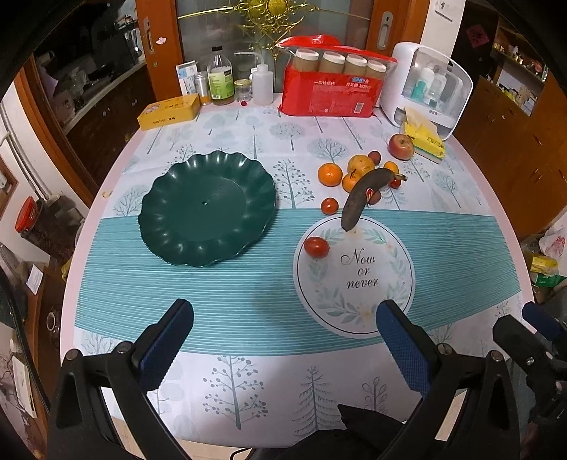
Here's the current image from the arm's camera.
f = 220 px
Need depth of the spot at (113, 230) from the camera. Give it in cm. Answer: 32.9 centimetres
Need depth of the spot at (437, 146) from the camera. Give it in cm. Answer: 43.4 centimetres
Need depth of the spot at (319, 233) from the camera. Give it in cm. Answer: 34.2 centimetres
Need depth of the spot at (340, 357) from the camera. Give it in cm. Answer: 25.0 centimetres
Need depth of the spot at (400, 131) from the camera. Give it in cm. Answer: 51.4 centimetres
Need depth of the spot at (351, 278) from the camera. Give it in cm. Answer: 30.6 centimetres
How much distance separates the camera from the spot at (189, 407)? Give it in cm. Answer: 20.4 centimetres
